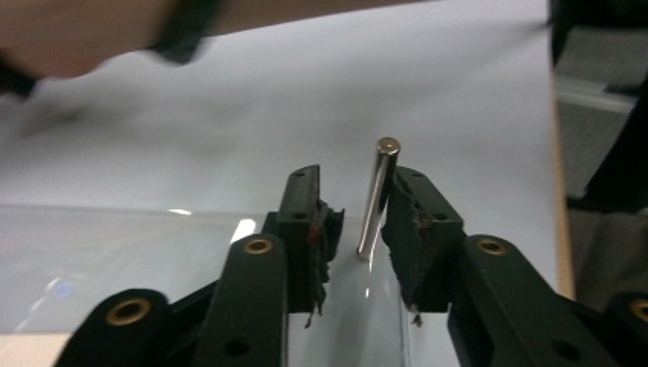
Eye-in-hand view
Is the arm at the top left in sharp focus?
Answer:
No, the arm at the top left is blurry.
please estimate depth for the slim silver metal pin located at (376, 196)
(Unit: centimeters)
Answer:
The slim silver metal pin located at (376, 196) has a depth from the camera of 9.8 centimeters.
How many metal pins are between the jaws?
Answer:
There is one metal pin between the jaws.
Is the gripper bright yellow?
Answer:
No, it's black.
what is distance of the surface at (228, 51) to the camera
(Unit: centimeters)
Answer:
The distance from the camera to the surface at (228, 51) is 24.0 centimeters.
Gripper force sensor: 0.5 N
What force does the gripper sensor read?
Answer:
The gripper force sensor reads 0.5 N.
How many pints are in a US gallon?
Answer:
There are 8 pints in a US gallon.
